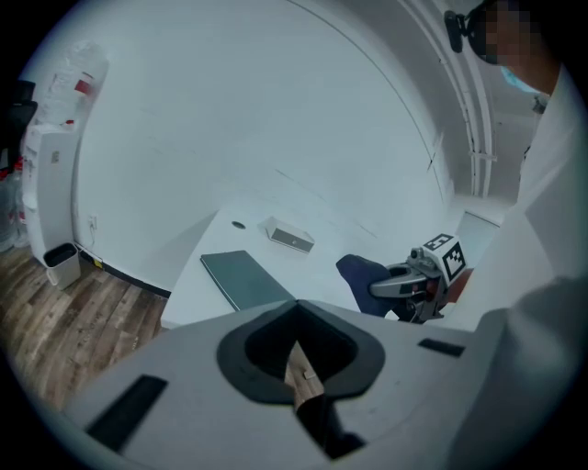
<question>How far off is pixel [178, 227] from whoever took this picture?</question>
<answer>23.6 inches</answer>
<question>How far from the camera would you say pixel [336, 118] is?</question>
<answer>24.9 inches</answer>
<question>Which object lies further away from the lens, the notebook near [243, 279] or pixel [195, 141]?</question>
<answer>Pixel [195, 141]</answer>
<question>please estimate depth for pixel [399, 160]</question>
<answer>34.7 inches</answer>
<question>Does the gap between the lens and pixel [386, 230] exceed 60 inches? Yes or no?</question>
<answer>No</answer>
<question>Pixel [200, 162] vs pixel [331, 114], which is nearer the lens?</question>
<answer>Pixel [200, 162]</answer>
